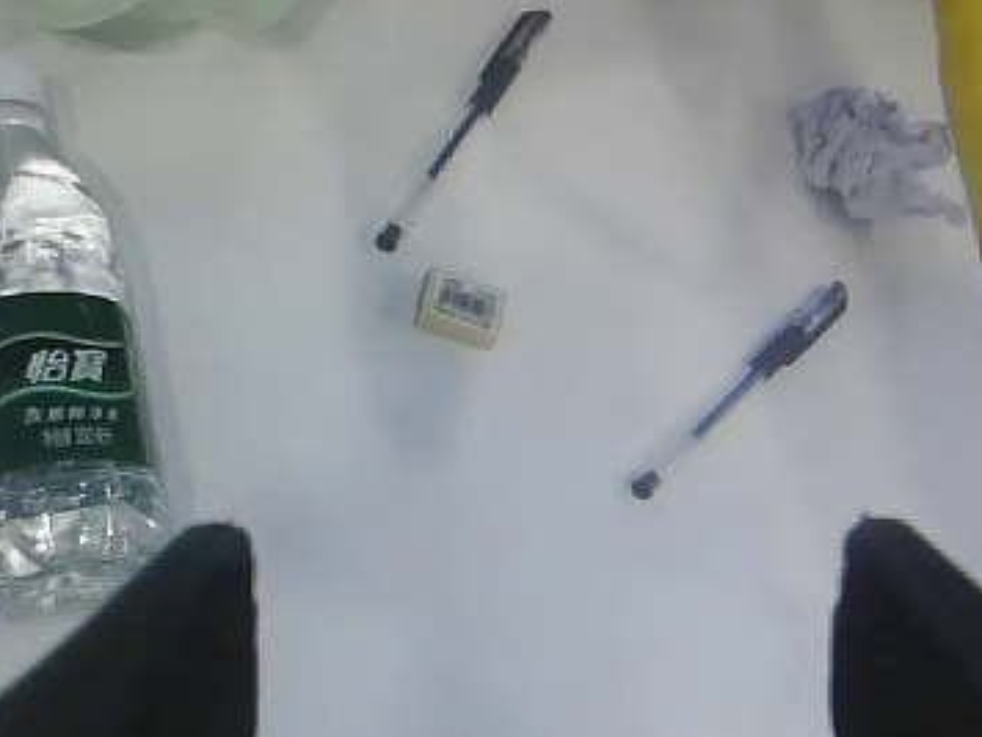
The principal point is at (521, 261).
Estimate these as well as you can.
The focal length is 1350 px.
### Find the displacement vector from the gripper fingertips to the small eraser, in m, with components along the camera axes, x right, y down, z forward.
(-0.026, -0.014, 0.387)

